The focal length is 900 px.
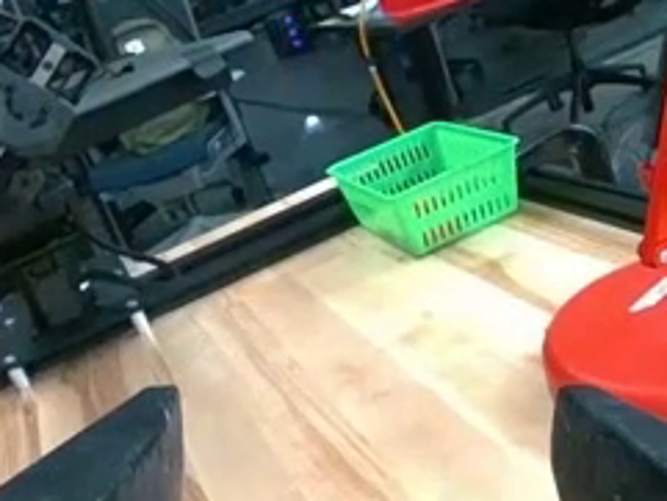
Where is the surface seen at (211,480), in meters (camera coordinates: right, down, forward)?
(-0.067, 0.126, 0.487)

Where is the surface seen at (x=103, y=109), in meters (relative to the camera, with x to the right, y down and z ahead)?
(-0.316, -0.194, 1.223)

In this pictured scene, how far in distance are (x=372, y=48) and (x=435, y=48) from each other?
44.2cm

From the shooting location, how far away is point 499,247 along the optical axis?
64.9 cm

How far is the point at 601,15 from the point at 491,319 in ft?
9.111

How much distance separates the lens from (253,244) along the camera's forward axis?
32.09 inches

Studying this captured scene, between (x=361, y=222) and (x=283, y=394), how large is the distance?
275mm

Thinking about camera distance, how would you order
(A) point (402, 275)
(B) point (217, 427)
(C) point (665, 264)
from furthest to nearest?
(A) point (402, 275) > (B) point (217, 427) > (C) point (665, 264)

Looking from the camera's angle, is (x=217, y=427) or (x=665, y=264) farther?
(x=217, y=427)

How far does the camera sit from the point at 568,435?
10.2 centimetres

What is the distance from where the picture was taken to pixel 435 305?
1.958 feet

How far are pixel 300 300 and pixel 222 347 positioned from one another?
71mm

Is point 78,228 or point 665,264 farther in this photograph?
point 78,228

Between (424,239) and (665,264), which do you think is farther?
(424,239)

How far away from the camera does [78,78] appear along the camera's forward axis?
570mm

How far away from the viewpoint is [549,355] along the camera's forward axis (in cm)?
44.3

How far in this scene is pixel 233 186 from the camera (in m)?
3.522

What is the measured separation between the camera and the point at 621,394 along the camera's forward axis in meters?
0.394

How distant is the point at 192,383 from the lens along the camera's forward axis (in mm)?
611

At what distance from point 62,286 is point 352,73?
2.977 metres

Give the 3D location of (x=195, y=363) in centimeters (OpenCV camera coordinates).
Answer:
(-10.0, 8.1, 63.9)

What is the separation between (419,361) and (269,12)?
129.43 inches

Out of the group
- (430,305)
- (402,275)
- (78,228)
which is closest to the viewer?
(430,305)
